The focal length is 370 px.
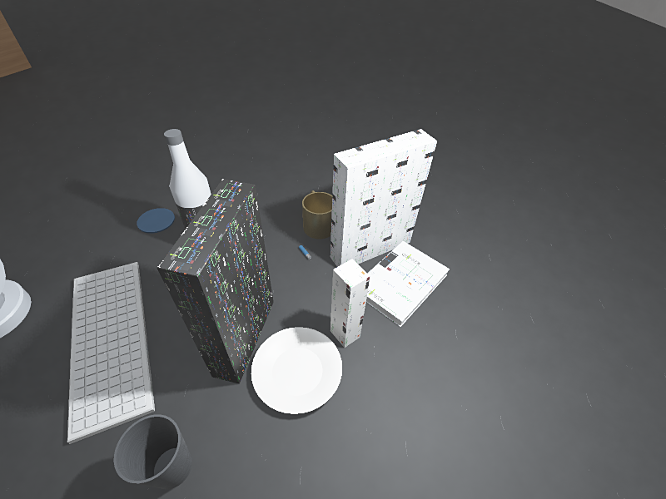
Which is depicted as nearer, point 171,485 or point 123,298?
point 171,485

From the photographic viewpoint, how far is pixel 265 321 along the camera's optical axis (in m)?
0.761

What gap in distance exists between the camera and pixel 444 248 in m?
0.918

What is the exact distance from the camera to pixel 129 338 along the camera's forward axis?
711 mm

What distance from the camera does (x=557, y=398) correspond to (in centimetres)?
67.0

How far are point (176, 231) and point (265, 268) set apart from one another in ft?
1.214

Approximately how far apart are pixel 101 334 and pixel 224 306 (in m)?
0.351

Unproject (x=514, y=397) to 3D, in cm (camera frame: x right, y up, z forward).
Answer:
(33.2, -27.1, 66.8)

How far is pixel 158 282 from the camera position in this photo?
0.821 m

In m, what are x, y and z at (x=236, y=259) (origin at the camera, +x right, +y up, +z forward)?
(-0.143, -0.014, 0.546)

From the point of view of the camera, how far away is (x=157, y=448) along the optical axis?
571 millimetres

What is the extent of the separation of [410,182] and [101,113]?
47.02 inches

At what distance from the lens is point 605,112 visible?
1.444 m

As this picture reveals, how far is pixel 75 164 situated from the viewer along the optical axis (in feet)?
3.644

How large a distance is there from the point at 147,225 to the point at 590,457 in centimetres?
103.9

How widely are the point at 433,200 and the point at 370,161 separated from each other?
1.443 ft

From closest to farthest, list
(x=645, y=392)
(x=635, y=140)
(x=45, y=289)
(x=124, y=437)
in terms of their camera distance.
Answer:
(x=124, y=437) → (x=645, y=392) → (x=45, y=289) → (x=635, y=140)

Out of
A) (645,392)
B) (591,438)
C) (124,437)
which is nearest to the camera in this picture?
(124,437)

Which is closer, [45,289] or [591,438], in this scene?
[591,438]

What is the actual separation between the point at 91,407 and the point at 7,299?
321mm

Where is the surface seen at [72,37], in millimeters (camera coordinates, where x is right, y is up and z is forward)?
(-1302, 1061, 1828)

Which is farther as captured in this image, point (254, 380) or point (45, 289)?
point (45, 289)

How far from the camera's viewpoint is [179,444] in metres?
0.497
